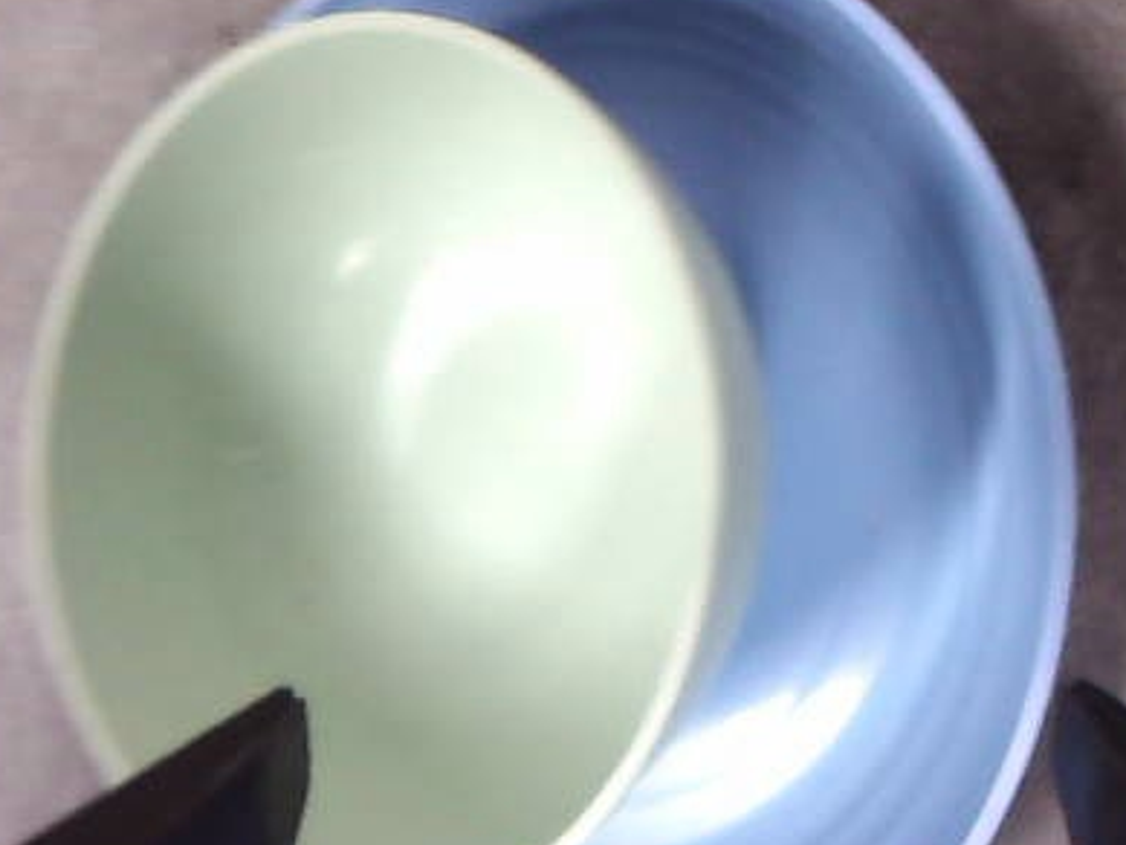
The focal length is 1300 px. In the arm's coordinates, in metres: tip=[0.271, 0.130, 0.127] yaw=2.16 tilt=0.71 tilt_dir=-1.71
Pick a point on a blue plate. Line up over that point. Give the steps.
Blue plate: pixel (823, 803)
Going straight down, the gripper lands at: (979, 656)
Gap right in the picture ≈ -0.030 m
Gap up in the picture ≈ -0.027 m
Picture right, in the arm's axes = (cos(yaw), sin(yaw)) = (cos(2.16), sin(2.16)) = (-0.556, 0.831)
Picture up, in the arm's axes = (-sin(yaw), cos(yaw)) = (-0.831, -0.556)
Move = gap right × picture right + gap up × picture up = -0.030 × (-0.556, 0.831) + (-0.027) × (-0.831, -0.556) = (0.039, -0.010) m
Target = tip + move = (0.271, 0.130) + (0.039, -0.010) = (0.310, 0.120) m
Distance to move = √(0.039² + (-0.010)²) = 0.040 m
Lined up to begin with (within 0.02 m)? 0.040 ≥ 0.02, so no
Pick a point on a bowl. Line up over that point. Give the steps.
Bowl: pixel (395, 392)
Going straight down, the gripper lands at: (979, 656)
Gap right in the picture ≈ -0.120 m
Gap up in the picture ≈ 0.044 m
Picture right, in the arm's axes = (cos(yaw), sin(yaw)) = (cos(2.16), sin(2.16)) = (-0.556, 0.831)
Picture up, in the arm's axes = (-sin(yaw), cos(yaw)) = (-0.831, -0.556)
Move = gap right × picture right + gap up × picture up = -0.120 × (-0.556, 0.831) + 0.044 × (-0.831, -0.556) = (0.030, -0.124) m
Target = tip + move = (0.271, 0.130) + (0.030, -0.124) = (0.301, 0.006) m
Distance to move = √(0.030² + (-0.124)²) = 0.128 m
Lined up to begin with (within 0.02 m)? 0.128 ≥ 0.02, so no
